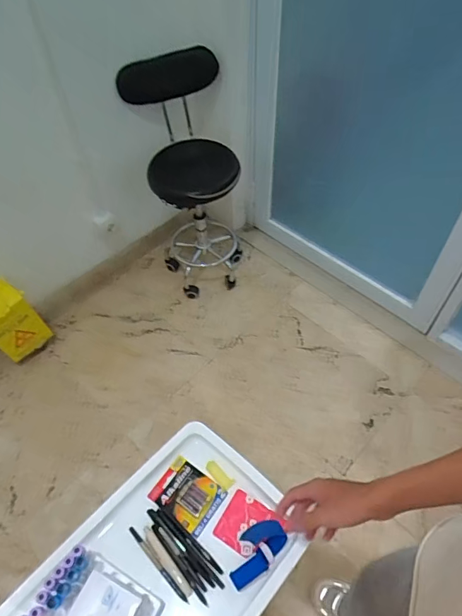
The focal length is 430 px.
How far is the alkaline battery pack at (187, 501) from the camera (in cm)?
71.9
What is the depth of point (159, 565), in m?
0.646
